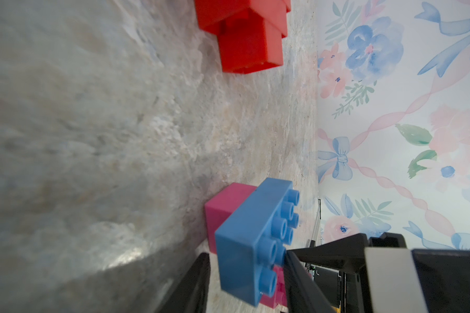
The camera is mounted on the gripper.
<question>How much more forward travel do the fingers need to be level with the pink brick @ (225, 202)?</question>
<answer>0.016 m</answer>
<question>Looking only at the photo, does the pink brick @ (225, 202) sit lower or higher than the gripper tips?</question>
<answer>Higher</answer>
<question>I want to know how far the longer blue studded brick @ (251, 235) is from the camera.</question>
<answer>0.073 m</answer>
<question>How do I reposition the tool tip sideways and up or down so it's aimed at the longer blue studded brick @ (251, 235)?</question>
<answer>Right 0.002 m, then up 0.028 m</answer>
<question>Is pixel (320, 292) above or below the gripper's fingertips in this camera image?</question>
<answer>Below</answer>
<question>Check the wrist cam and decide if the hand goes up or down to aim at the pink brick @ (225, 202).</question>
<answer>Up</answer>
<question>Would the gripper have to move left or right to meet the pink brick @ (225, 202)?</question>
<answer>Left</answer>
